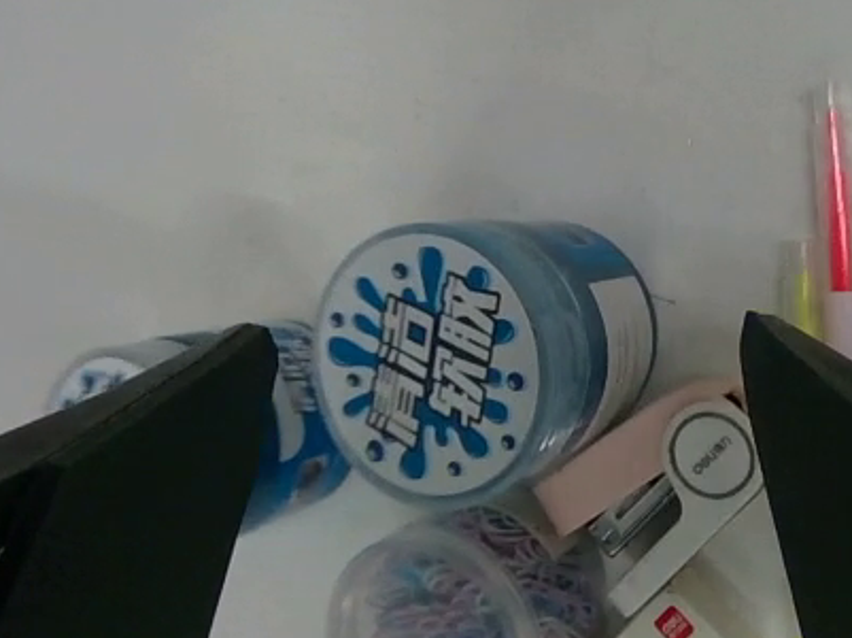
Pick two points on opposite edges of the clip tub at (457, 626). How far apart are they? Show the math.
Actual size ≈ 7.3 cm
Edge pixels: (328, 622), (598, 622)
Apparent size = 598 - 328 = 270 px
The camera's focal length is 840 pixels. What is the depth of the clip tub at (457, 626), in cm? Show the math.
Distance = focal length · actual size / apparent size = 840 · 7.3 / 270 = 22.7 cm
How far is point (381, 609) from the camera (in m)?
0.221
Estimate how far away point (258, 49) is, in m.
0.297
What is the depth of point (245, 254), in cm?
30.0
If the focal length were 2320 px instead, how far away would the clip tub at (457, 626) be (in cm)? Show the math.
Distance = focal length · actual size / apparent size = 2320 · 7.3 / 270 = 62.7 cm
